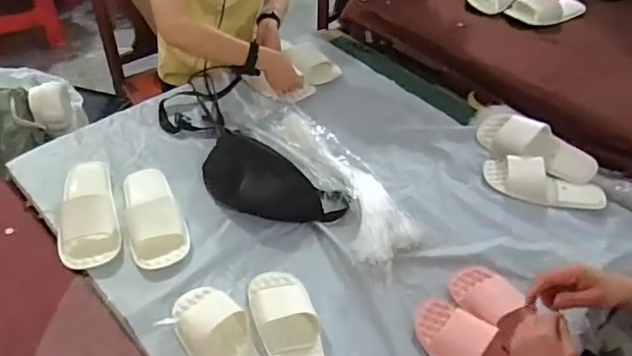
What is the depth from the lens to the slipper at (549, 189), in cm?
104.2
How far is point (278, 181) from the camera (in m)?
0.957
